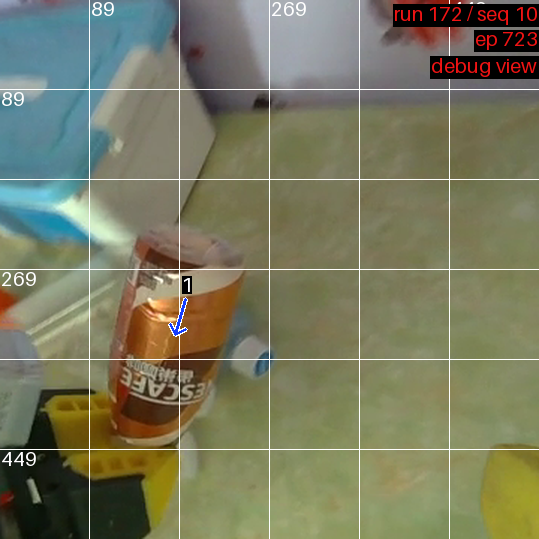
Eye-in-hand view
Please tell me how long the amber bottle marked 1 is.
11.4 cm

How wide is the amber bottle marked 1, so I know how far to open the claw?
5.4 cm

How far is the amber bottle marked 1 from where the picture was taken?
27.4 cm

